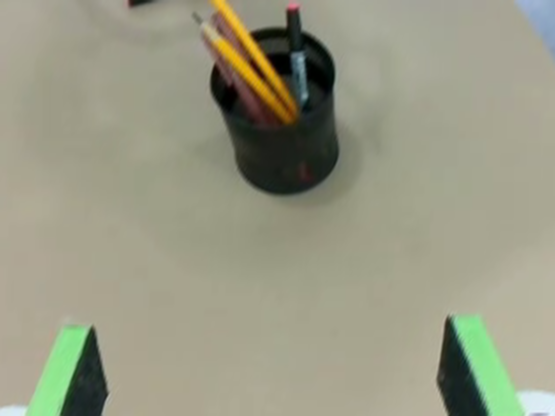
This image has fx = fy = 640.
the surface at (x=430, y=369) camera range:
417 mm
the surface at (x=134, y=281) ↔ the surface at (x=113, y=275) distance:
18 mm
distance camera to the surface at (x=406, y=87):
514 mm
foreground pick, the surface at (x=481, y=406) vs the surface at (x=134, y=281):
the surface at (x=481, y=406)
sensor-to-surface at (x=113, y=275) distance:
471 mm
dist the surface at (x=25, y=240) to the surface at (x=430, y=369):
327 mm
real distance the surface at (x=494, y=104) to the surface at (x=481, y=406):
425 mm
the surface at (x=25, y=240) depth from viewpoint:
493 mm
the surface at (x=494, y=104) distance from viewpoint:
498 mm
